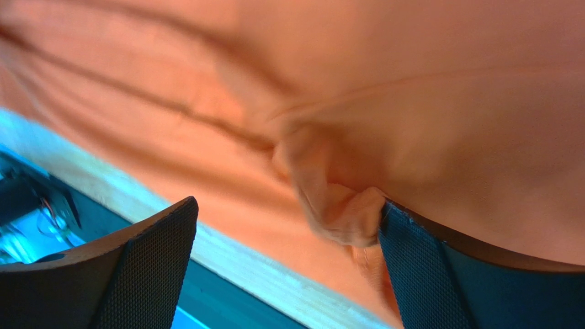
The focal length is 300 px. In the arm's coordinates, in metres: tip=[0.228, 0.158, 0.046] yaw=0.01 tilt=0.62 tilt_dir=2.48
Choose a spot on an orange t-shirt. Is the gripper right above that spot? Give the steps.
Orange t-shirt: pixel (412, 103)
Spot straight below the gripper: (310, 173)
Gap right in the image ≈ 0.045 m
Gap up in the image ≈ 0.047 m
Image right, in the arm's axes = (cos(yaw), sin(yaw)) = (cos(0.01), sin(0.01)) = (1.000, 0.010)
Image up, in the arm's axes = (-sin(yaw), cos(yaw)) = (-0.010, 1.000)
Move = gap right · image right + gap up · image up = 0.045 · (1.000, 0.010) + 0.047 · (-0.010, 1.000) = (0.045, 0.047) m
Target = tip + move = (0.228, 0.158) + (0.045, 0.047) = (0.273, 0.205) m
Distance to move = √(0.045² + 0.047²) = 0.065 m
Lined up (within 0.02 m)? 0.065 ≥ 0.02, so no
